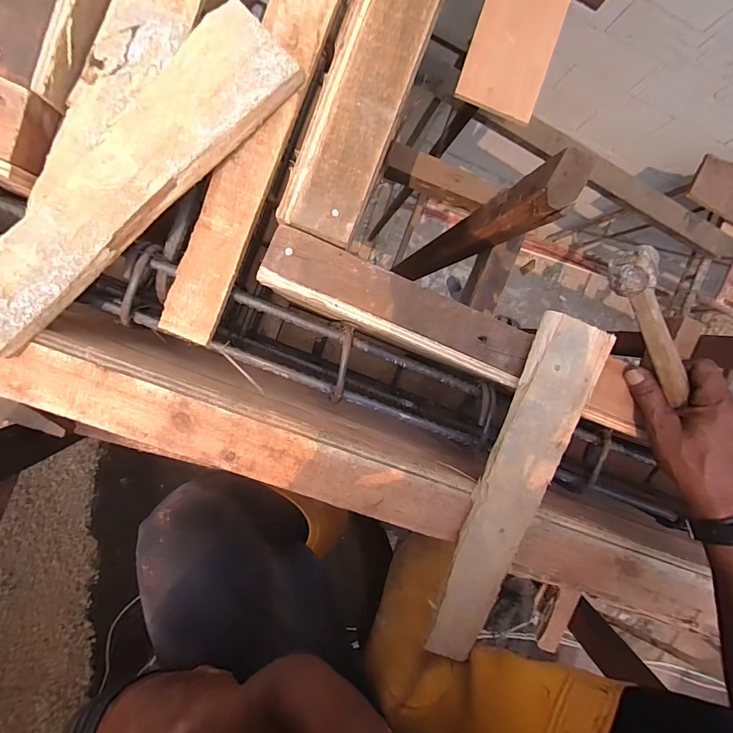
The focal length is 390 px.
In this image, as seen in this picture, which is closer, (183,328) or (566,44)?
(183,328)

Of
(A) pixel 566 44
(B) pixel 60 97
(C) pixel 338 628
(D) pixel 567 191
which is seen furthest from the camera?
(A) pixel 566 44

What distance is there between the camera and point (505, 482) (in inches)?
14.43

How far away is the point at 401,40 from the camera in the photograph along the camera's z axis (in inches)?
13.13

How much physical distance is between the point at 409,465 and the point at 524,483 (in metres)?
0.109

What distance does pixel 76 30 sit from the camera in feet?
1.028

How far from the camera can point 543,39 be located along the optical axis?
2.362 ft

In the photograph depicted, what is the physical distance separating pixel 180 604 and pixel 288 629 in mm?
91

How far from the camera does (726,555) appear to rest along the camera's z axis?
317 mm

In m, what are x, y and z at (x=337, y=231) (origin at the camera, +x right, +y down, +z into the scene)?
(-0.026, -0.119, 0.342)

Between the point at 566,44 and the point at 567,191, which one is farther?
the point at 566,44

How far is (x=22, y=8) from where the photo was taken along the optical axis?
0.296 metres

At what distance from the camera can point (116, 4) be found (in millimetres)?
321

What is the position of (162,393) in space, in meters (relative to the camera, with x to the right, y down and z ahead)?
(-0.179, 0.024, 0.342)

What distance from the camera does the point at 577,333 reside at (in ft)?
1.179

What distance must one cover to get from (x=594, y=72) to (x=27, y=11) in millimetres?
2358

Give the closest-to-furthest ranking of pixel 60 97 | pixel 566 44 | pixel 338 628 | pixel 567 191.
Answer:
pixel 60 97 → pixel 338 628 → pixel 567 191 → pixel 566 44

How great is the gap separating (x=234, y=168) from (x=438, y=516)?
1.254 ft

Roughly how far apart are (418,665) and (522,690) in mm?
132

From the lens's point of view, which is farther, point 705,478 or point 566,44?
point 566,44

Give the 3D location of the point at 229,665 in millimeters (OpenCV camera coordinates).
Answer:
(-101, 220, 287)

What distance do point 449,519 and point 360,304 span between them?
0.756ft

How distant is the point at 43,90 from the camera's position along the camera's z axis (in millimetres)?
312
